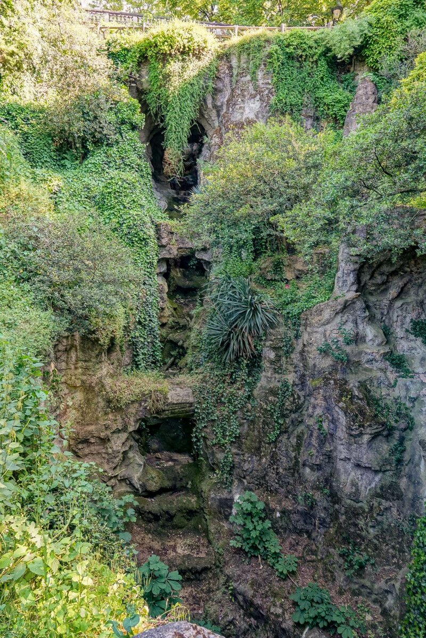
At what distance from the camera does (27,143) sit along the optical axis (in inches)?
480

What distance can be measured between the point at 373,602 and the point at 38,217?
10340 millimetres

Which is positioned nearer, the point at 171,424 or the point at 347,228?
the point at 347,228

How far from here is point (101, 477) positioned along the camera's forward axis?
7977 millimetres

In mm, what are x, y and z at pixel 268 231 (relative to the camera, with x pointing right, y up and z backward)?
(1482, 2370, -9812)

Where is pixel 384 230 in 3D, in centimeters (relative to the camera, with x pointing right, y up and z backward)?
(307, 159, -654)

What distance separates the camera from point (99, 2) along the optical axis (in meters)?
20.2

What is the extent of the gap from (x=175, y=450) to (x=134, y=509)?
6.69 feet

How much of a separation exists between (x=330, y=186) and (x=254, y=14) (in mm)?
18976

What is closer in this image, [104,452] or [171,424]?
[104,452]

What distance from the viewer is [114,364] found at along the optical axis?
29.8 feet

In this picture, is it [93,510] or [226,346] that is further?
[226,346]

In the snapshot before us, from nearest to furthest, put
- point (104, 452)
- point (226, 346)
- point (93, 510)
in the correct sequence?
1. point (93, 510)
2. point (104, 452)
3. point (226, 346)

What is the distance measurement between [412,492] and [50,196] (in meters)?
11.7

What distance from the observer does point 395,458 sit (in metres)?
6.64

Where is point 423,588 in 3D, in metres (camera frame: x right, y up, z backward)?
(3.24, -4.15, -5.61)

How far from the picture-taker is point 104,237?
8.98 m

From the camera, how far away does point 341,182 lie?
6.66 metres

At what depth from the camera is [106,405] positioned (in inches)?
323

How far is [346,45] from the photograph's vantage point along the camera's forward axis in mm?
13625

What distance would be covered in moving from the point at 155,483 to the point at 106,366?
3.24m

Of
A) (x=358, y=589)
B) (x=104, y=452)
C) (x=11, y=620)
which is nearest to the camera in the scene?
(x=11, y=620)

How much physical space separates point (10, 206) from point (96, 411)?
5349mm
